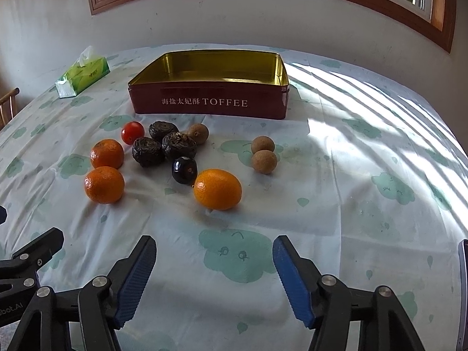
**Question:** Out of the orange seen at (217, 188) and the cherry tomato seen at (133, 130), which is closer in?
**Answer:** The orange

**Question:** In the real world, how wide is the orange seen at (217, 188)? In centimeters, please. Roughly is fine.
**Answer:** 4 centimeters

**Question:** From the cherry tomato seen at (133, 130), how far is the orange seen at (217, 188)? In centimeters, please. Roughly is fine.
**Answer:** 14 centimeters

